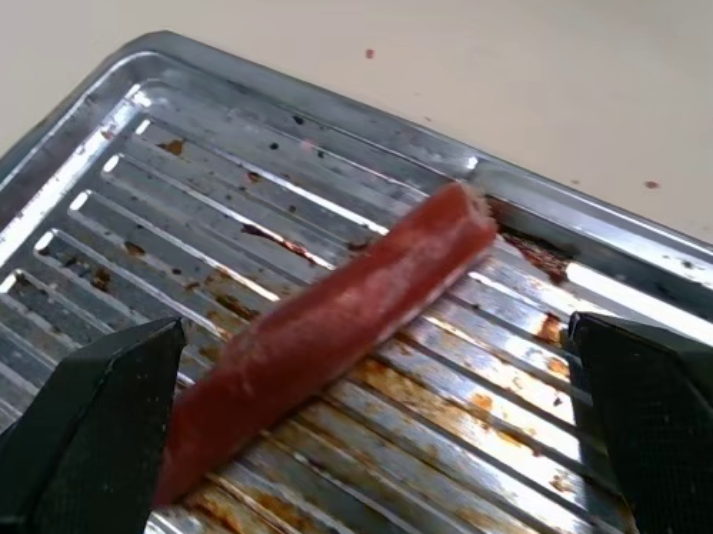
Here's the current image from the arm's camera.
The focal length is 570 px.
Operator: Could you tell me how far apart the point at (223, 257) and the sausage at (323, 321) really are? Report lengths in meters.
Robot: Approximately 0.037 meters
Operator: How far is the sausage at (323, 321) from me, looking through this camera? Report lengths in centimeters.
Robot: Approximately 10.4 centimeters
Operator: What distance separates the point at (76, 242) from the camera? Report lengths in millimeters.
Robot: Approximately 138 millimeters
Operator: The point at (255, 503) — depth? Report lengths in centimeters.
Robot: Approximately 10.5 centimeters
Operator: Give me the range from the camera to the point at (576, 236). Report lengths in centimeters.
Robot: Approximately 11.2 centimeters
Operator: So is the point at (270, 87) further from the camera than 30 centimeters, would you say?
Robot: No
